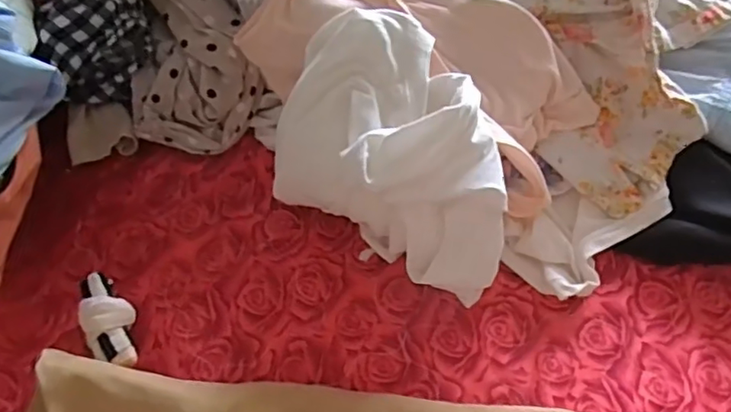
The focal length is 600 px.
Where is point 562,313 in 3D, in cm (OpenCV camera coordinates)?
(17.7, 9.6, 52.4)

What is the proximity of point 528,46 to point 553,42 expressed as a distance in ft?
0.11

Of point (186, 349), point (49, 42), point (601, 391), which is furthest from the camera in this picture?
point (49, 42)

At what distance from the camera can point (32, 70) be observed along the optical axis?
21.27 inches

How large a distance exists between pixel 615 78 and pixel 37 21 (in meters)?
0.57

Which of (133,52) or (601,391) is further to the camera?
(133,52)

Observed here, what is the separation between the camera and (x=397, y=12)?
21.16 inches

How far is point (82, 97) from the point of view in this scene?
2.140ft

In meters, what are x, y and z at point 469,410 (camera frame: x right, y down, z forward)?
(0.084, 0.164, 0.474)

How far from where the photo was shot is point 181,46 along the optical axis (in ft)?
2.10

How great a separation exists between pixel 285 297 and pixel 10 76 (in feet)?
1.00

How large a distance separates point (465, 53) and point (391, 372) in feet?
0.95

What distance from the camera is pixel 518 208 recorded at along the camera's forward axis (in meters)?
0.54

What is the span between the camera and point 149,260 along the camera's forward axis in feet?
1.97

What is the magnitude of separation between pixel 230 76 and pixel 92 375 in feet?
1.02

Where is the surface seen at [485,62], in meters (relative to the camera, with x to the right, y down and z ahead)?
(0.110, -0.131, 0.534)

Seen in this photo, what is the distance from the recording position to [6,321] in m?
0.58

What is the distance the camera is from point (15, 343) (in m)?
0.57

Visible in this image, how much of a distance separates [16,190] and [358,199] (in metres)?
0.32

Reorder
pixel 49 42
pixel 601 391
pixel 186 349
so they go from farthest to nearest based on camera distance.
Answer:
pixel 49 42
pixel 186 349
pixel 601 391

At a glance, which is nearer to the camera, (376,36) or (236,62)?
(376,36)

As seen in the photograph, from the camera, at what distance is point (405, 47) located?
520 mm

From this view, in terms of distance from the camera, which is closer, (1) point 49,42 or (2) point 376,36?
(2) point 376,36
